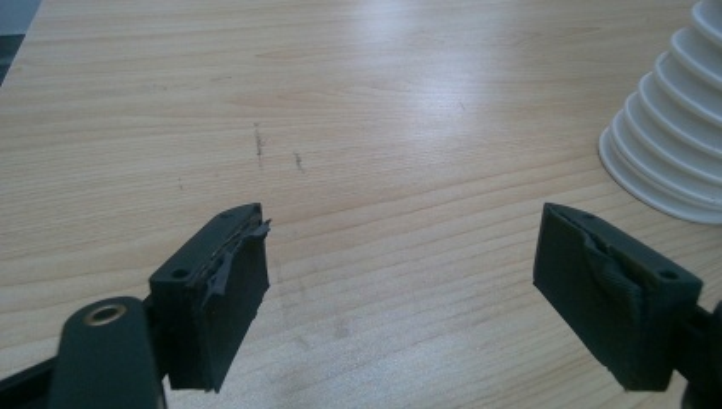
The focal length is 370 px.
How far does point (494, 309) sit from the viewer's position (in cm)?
16.4

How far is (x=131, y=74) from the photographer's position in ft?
0.833

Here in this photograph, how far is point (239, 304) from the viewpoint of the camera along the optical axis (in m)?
0.081

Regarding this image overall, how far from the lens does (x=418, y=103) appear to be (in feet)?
0.843

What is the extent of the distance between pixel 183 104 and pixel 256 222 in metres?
0.184

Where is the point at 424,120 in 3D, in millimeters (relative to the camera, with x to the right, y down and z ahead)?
(42, -56, 246)

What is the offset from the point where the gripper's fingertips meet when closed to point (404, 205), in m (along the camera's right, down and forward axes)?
(0.013, -0.007, 0.084)

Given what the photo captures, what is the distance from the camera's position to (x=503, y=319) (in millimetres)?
161

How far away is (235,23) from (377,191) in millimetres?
216

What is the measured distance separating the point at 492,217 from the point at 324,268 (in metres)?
0.094

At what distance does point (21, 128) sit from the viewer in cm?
21.3

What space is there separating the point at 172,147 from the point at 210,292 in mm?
172

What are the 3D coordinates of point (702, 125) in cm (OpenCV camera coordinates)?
(16.5, -3.8, 17.7)

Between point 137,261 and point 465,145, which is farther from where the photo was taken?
point 465,145

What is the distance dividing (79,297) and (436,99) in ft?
0.761

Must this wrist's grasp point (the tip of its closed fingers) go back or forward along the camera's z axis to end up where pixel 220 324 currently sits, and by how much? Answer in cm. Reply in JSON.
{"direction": "back", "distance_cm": 4.1}

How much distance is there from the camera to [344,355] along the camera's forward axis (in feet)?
0.481

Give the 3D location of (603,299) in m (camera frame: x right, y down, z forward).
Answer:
(0.048, 0.019, 0.073)

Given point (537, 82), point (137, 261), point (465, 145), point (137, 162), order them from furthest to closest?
point (537, 82) → point (465, 145) → point (137, 162) → point (137, 261)

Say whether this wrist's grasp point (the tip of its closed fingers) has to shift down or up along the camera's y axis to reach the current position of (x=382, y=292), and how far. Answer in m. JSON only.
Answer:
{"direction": "down", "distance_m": 0.032}

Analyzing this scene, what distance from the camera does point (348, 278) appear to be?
0.552 ft

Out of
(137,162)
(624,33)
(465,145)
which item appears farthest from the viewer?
(624,33)

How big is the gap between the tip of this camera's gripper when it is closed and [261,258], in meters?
0.041

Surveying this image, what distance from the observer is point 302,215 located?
0.618 feet

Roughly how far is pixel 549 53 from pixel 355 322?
293 millimetres

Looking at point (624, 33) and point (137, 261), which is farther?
point (624, 33)

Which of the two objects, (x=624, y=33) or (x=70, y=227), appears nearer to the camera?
(x=70, y=227)
